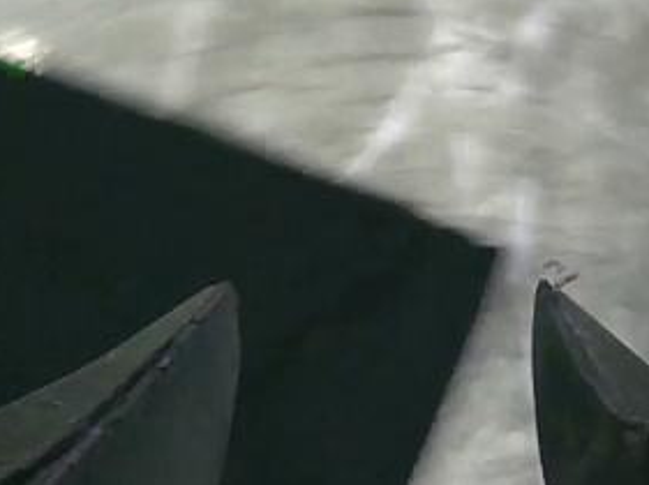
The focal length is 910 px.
<question>what is distance of the surface at 539,245 to the camera
Answer in cm.</question>
<answer>around 27.4 cm</answer>
<question>Give me the depth of the surface at 308,202. Answer in cm.</question>
<answer>around 27.2 cm</answer>
<question>From this vantage point, how far off is the surface at 135,444? Answer in cm.</question>
<answer>around 10.0 cm</answer>
<question>How far away from the viewer does the surface at 38,354 sit? Answer in cm.</question>
<answer>around 27.6 cm</answer>
<question>Estimate how far the surface at 151,155 lies from the surface at 135,444 in the physical scene. Answer in cm.</question>
<answer>around 17.8 cm</answer>
<question>Find the depth of the surface at 299,409. Answer in cm.</question>
<answer>around 28.0 cm</answer>
<question>Check: the surface at 151,155 nearer than 53 cm to camera? Yes or no?</question>
<answer>yes</answer>
<question>how far away is the surface at 299,409 from the surface at 347,100
Answer in cm.</question>
<answer>around 9.4 cm</answer>
